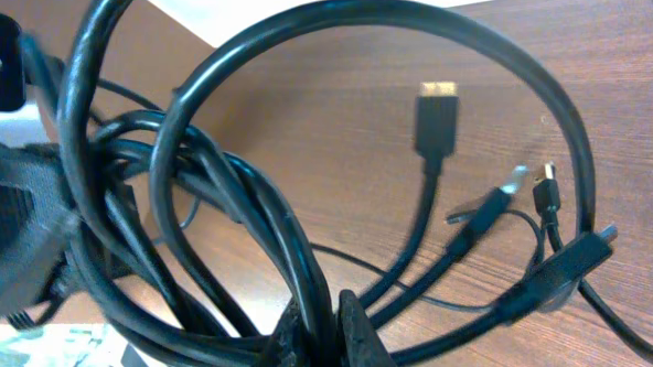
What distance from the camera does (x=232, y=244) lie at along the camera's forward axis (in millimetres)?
732

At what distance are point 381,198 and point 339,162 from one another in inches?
4.51

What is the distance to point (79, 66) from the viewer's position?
0.085 metres

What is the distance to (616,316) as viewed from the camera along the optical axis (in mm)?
339

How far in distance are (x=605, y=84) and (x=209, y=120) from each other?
2.777 feet

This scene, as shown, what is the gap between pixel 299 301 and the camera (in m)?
0.082

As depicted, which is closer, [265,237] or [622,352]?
[265,237]

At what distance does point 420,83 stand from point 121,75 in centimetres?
74.4

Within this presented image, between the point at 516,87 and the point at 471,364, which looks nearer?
the point at 471,364

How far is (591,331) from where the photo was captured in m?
0.346

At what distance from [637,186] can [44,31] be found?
1.064 m

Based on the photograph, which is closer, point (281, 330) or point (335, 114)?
point (281, 330)

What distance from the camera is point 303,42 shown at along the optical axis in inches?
31.80

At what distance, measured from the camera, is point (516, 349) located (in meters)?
0.380

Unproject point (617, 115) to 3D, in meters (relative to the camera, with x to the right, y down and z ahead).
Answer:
(0.325, -0.077, 0.390)

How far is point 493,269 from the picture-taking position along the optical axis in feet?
1.374

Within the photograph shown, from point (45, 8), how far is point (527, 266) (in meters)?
1.019

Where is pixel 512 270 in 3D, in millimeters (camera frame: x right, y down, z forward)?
(214, 100, 407)

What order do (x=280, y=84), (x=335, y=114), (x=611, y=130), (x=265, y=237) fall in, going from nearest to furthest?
(x=265, y=237)
(x=611, y=130)
(x=335, y=114)
(x=280, y=84)

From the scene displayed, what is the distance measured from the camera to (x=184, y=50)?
3.278 feet

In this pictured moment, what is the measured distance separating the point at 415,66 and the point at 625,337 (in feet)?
1.467

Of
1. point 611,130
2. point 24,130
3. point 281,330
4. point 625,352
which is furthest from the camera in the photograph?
point 611,130

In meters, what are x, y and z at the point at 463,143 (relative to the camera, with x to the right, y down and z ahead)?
(0.191, -0.055, 0.493)
